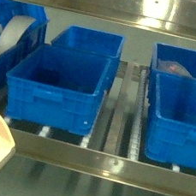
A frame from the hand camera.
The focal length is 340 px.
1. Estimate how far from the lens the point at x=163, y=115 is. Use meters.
That's 1.510 meters.
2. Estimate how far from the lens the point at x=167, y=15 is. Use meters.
That's 0.857 meters.
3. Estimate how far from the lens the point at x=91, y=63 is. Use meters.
That's 1.534 meters.
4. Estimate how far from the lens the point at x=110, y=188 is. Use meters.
That's 1.469 meters.
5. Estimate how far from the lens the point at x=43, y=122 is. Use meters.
That's 1.215 meters.
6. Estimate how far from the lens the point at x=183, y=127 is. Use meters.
That's 1.090 meters.
